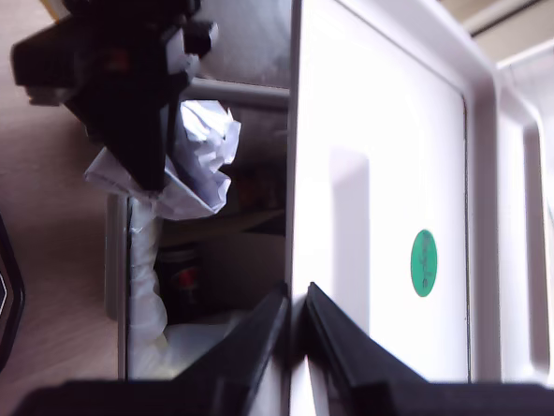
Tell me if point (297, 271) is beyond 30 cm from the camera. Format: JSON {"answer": false}
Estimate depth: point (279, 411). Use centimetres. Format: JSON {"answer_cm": 11.0}
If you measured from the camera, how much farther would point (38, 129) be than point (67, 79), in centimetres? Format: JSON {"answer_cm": 73.8}
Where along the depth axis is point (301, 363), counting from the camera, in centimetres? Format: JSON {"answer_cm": 11.8}
